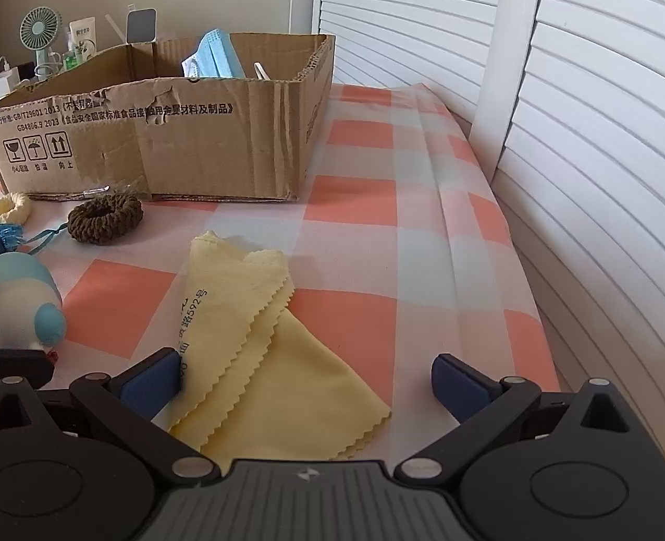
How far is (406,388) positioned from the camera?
0.147 meters

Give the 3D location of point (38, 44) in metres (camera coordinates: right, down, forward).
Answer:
(-0.636, -0.499, 0.557)

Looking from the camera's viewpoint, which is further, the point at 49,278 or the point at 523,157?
the point at 523,157

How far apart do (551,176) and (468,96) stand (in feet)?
0.613

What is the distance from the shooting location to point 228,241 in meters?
0.211

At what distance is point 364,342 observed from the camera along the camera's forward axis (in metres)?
0.164

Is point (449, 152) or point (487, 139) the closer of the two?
point (449, 152)

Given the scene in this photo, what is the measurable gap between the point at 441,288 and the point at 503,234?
0.078 m

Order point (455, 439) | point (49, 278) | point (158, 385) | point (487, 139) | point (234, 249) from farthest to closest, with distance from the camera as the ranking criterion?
point (487, 139) > point (234, 249) > point (49, 278) > point (158, 385) > point (455, 439)

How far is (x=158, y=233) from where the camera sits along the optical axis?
0.215 m

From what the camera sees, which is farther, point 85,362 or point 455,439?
point 85,362

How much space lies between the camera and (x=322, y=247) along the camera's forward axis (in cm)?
21.1

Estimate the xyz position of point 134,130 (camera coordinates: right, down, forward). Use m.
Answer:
(-0.117, -0.084, 0.199)

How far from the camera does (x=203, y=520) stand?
42mm

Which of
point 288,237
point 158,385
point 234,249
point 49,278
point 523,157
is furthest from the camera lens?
point 523,157

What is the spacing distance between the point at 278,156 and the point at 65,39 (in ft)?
3.095

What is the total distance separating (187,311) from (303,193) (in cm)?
12.7

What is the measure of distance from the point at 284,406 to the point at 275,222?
0.124 m

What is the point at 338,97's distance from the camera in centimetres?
40.2

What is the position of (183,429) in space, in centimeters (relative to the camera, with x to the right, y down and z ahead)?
(-4.9, 5.3, 11.4)

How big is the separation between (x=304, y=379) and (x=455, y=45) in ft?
1.480

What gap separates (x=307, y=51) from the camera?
383mm

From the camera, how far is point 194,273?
0.564 feet
